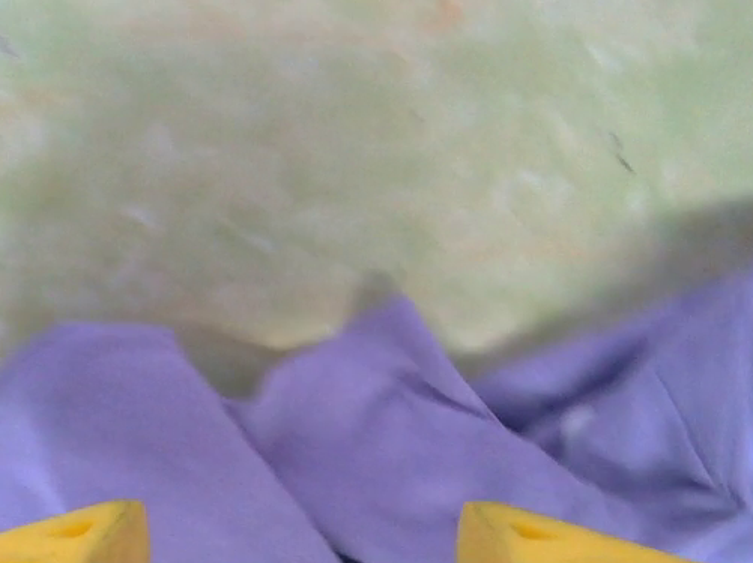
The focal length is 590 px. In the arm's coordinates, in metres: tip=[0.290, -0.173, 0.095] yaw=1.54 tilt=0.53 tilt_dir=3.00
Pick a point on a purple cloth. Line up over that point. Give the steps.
Purple cloth: at (305, 500)
Spot straight below the gripper: (285, 418)
Error right in the picture ≈ 0.007 m
Error up in the picture ≈ -0.023 m
Picture right, in the arm's axes = (cos(yaw), sin(yaw)) = (cos(1.54), sin(1.54)) = (0.031, 1.000)
Picture up, in the arm's axes = (-sin(yaw), cos(yaw)) = (-1.000, 0.031)
Move = error right × picture right + error up × picture up = 0.007 × (0.031, 1.000) + (-0.023) × (-1.000, 0.031) = (0.023, 0.006) m
Goal = tip + move = (0.290, -0.173) + (0.023, 0.006) = (0.313, -0.167) m
Distance to move = √(0.023² + 0.006²) = 0.024 m
Lined up already (within 0.02 m)? 0.024 ≥ 0.02, so no
